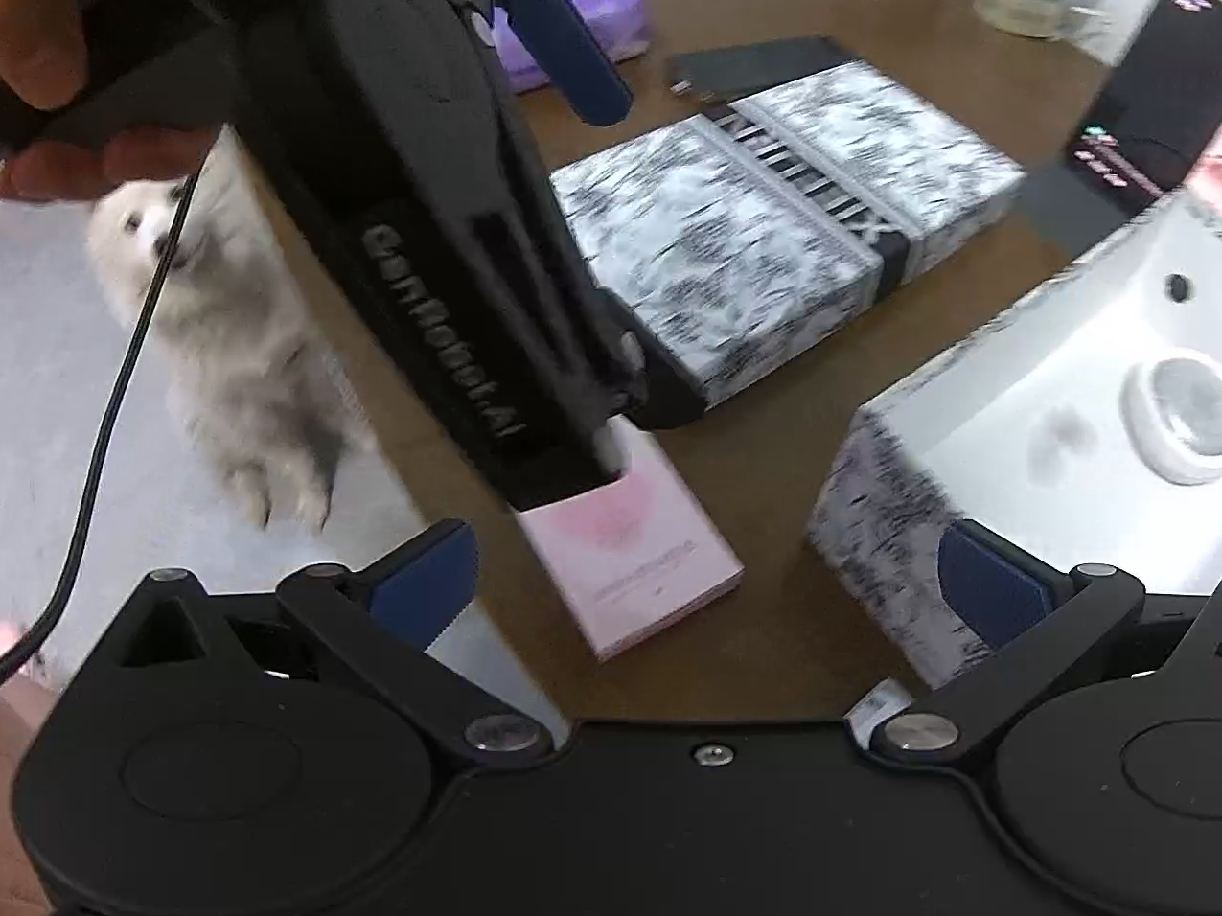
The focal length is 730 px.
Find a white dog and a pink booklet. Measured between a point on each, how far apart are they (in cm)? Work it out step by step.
White dog: pixel (213, 336), depth ≈ 72.0 cm
Pink booklet: pixel (634, 557), depth ≈ 28.1 cm
Offset in the image plane ≈ 57.2 cm
Depth offset = 72.0 − 28.1 = 43.9 cm
Distance = √(offset in the image plane² + depth offset²) = √(57.2² + 43.9²) = 72.1 cm
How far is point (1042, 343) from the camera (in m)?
0.341
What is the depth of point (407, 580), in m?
0.097
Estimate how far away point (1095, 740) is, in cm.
5.0
